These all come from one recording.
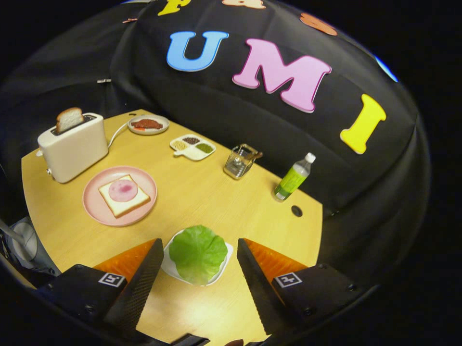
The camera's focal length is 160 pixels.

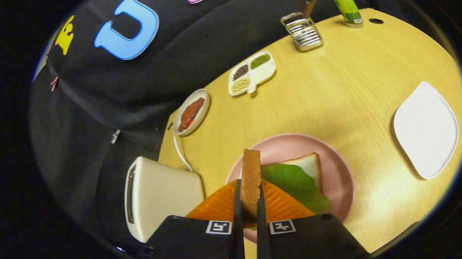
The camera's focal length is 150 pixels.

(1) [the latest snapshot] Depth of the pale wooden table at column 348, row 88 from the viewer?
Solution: Approx. 19.6 cm.
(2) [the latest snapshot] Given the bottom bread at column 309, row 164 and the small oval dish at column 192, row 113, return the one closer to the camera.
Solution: The bottom bread.
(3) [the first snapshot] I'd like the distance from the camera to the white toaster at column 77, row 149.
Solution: Approx. 27.4 cm.
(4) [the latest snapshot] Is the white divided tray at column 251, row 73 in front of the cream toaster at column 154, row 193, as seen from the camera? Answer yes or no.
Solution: No.
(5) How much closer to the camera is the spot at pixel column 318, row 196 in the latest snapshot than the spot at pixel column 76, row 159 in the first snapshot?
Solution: 13.9 cm.
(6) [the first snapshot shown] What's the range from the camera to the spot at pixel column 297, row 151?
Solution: Approx. 64.0 cm.
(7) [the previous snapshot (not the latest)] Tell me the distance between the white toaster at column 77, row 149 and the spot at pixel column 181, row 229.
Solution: Approx. 39.0 cm.
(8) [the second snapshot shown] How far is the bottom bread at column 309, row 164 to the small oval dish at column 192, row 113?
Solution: Approx. 44.9 cm.
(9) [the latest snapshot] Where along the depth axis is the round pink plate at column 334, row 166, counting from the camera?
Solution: Approx. 15.6 cm.
